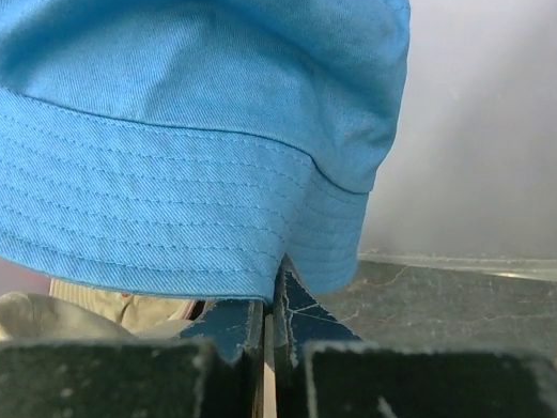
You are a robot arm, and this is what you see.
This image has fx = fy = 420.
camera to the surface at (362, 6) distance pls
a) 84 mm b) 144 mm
b
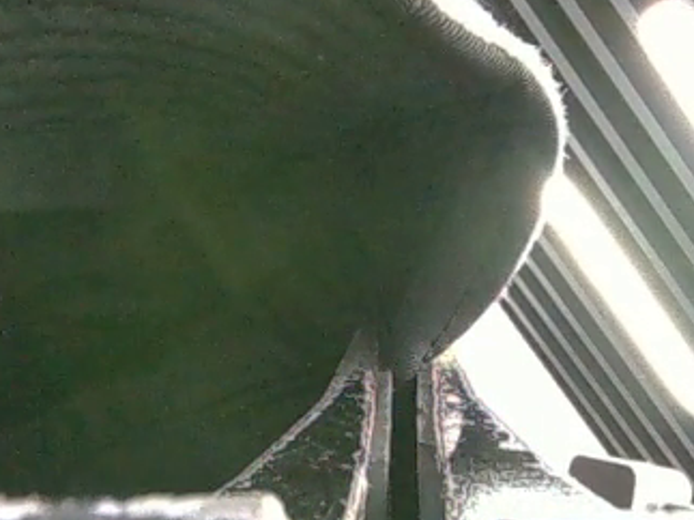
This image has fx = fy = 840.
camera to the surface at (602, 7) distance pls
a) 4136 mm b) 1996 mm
b
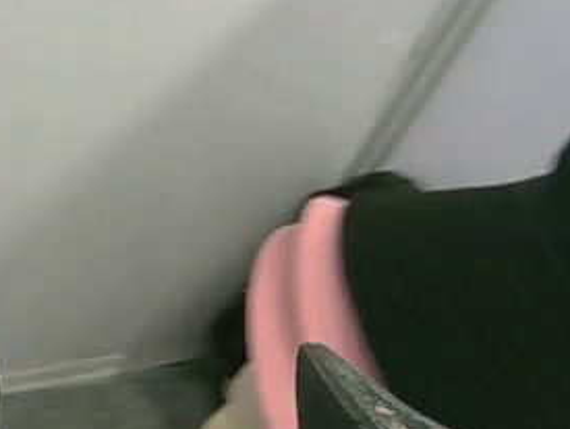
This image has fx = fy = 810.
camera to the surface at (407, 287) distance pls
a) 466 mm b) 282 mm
b
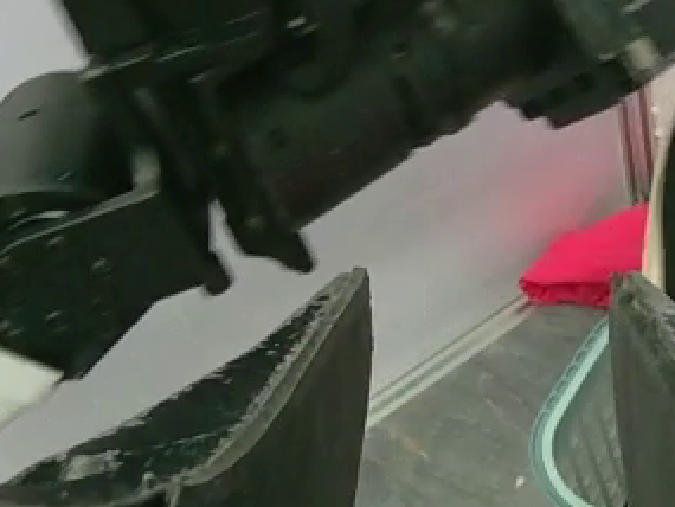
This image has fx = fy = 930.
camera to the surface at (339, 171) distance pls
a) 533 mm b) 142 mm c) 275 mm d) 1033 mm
c
